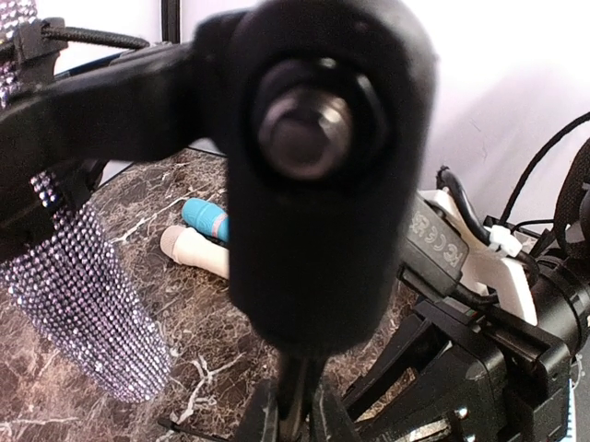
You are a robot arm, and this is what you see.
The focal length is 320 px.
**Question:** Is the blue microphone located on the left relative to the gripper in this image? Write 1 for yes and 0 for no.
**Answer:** 1

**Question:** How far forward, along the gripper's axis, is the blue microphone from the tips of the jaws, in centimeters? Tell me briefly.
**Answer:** Approx. 32.9 cm.

